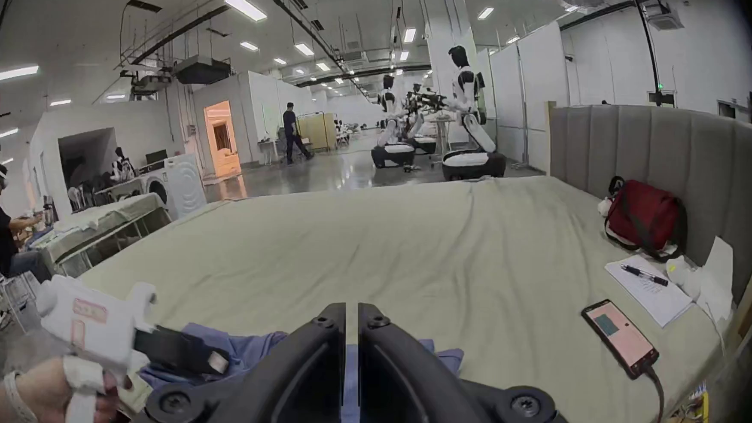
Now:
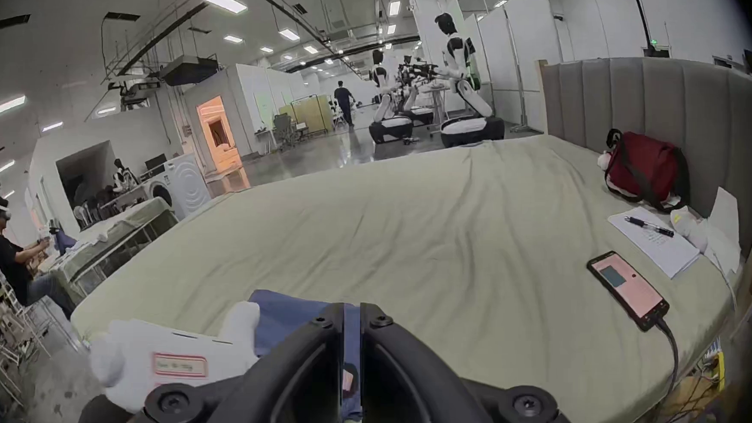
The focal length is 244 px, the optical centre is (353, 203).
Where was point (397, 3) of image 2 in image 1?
[413, 30]
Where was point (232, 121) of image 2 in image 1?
[237, 127]
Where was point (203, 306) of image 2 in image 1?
[189, 315]
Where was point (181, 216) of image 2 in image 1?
[175, 217]
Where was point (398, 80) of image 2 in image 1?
[405, 107]
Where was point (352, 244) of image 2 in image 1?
[348, 272]
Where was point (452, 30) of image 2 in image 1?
[465, 63]
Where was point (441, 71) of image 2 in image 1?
[449, 102]
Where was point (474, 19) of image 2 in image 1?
[486, 54]
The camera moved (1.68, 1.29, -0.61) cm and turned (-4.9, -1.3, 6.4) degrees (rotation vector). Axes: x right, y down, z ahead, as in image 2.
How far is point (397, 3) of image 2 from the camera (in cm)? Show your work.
Match in image 1: (413, 30)
Lens distortion: too large to triangulate
Depth by eye ≈ 519.0 cm
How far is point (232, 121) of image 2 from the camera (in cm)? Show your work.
Match in image 1: (237, 127)
Lens distortion: too large to triangulate
Depth by eye ≈ 661.8 cm
